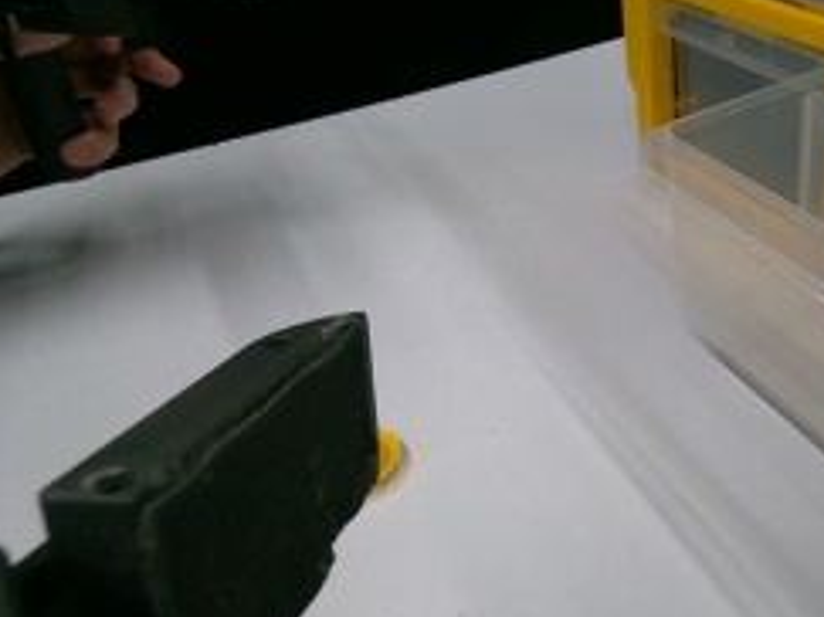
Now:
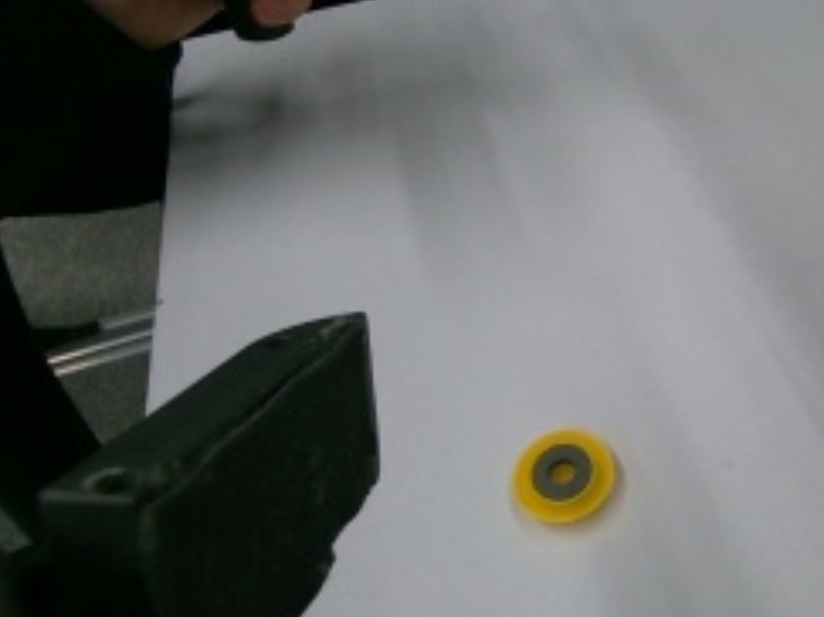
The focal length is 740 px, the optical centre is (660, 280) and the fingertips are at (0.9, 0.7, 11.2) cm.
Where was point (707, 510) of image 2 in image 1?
[479, 465]
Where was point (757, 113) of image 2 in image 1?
[516, 202]
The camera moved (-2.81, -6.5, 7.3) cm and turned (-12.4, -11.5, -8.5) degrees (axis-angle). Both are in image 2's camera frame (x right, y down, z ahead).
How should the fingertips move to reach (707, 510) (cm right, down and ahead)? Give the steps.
Same point in image 1: (479, 465)
Lens distortion: small
Without the rotation = (479, 465) rotated by (12.4, 11.5, 8.5) degrees = (621, 282)
Disparity in y = 282 - 510 = -228 px
Pixels from centre = 282 - 280 = 2 px
Depth = (focal length * move down - pixels from centre * move ahead) / disparity = (740 * (-6.5) - 2 * 7.3) / (-228) = (-4810 - 14.6) / (-228) = -4824.6 / (-228) = 21.2 cm
Right of the camera = (x - centre x) * depth / focal length = (707 - 660) * 21.2 / 740 = 1.3 cm
Down from the camera = (y - centre y) * depth / focal length = (510 - 280) * 21.2 / 740 = 6.6 cm
From the fingertips = (right, down, depth) - fingertips = (1.3, 6.6, 21.2) - (0.9, 0.7, 11.2) = (0.4, 5.9, 10.0) cm
Is that point where the fingertips would close? no
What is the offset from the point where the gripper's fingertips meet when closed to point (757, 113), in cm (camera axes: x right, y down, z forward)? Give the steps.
Same point in image 1: (516, 202)
Lens distortion: small
Without the rotation = (516, 202) rotated by (12.4, 11.5, 8.5) degrees = (689, 26)
Disparity in y = 26 - 113 = -87 px
Pixels from centre = 26 - 280 = -254 px
Depth = (focal length * move down - pixels from centre * move ahead) / disparity = (740 * (-6.5) - (-254) * 7.3) / (-87) = (-4810 - (-1854.2)) / (-87) = -2955.8 / (-87) = 34.0 cm
Right of the camera = (x - centre x) * depth / focal length = (757 - 660) * 34.0 / 740 = 4.5 cm
Down from the camera = (y - centre y) * depth / focal length = (113 - 280) * 34.0 / 740 = -7.7 cm
From the fingertips = (right, down, depth) - fingertips = (4.5, -7.7, 34.0) - (0.9, 0.7, 11.2) = (3.6, -8.4, 22.8) cm
Is that point where the fingertips would close? no
